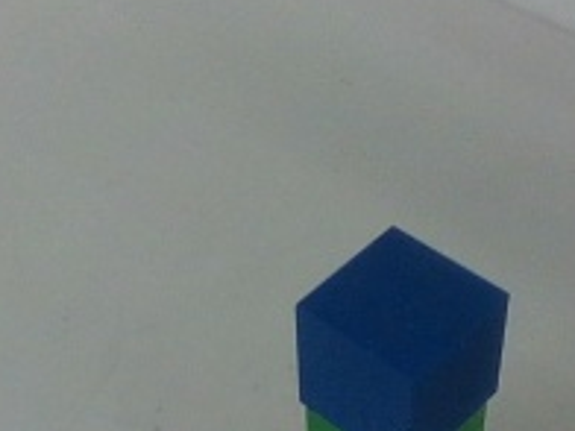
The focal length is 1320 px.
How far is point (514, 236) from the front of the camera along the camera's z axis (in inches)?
25.56

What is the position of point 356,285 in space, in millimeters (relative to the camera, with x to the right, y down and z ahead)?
(22, 23, 425)

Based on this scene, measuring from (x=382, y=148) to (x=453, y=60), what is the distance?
0.082 metres

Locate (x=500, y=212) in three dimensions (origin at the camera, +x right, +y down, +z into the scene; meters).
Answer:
(0.105, -0.001, 0.661)

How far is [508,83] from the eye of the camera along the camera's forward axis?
730mm

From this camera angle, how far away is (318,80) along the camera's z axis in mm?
735

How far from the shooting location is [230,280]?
634 mm

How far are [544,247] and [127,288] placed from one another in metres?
0.202

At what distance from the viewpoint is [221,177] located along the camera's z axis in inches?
26.89

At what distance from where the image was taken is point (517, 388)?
0.587 meters

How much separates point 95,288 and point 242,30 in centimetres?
20.5

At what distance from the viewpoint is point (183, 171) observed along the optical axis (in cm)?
68.7

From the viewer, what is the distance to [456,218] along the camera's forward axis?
0.658m

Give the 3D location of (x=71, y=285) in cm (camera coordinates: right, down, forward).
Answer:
(-10.4, 3.4, 63.6)

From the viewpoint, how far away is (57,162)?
69.5cm

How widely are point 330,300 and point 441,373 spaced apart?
0.141 ft

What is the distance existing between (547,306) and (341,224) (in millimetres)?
109
